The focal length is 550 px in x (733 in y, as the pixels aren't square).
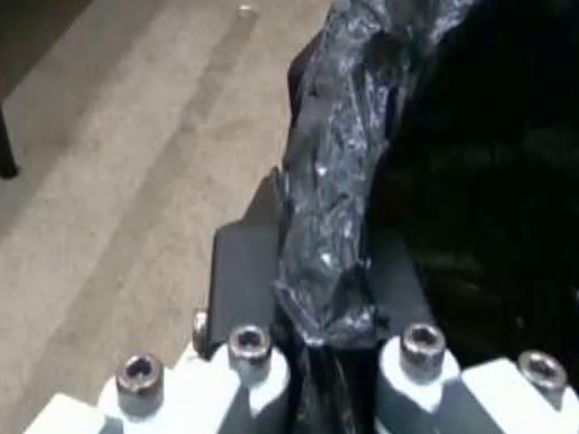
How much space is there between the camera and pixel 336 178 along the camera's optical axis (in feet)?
0.34

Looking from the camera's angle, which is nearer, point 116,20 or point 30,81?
point 30,81

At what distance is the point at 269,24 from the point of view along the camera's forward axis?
1.08m

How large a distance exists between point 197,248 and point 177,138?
0.20 m

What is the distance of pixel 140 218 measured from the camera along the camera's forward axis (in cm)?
71.8

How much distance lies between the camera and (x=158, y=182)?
2.516 ft

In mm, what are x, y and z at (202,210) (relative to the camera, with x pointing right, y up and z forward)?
(-118, 8, 734)

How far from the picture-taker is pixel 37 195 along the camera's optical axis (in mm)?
736

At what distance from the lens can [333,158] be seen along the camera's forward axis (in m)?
0.11

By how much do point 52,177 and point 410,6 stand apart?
2.434ft

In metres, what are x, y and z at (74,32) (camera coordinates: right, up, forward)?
(-0.418, 0.271, 1.041)

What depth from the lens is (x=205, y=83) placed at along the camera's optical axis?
3.081 feet

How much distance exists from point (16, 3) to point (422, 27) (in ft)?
3.93

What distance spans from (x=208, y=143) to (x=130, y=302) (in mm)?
265

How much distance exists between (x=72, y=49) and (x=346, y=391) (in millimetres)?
1024

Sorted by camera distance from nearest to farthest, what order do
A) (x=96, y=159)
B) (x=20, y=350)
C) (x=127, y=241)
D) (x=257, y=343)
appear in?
(x=257, y=343) < (x=20, y=350) < (x=127, y=241) < (x=96, y=159)

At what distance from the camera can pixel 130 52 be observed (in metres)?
1.00

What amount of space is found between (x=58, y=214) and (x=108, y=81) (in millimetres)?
276

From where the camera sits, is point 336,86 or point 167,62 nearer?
point 336,86

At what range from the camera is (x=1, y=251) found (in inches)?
26.16

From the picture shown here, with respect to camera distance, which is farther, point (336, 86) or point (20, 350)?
point (20, 350)

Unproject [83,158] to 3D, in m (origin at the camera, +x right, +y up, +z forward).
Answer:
(-0.304, 0.066, 0.792)

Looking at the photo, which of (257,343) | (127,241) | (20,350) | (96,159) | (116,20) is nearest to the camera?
(257,343)
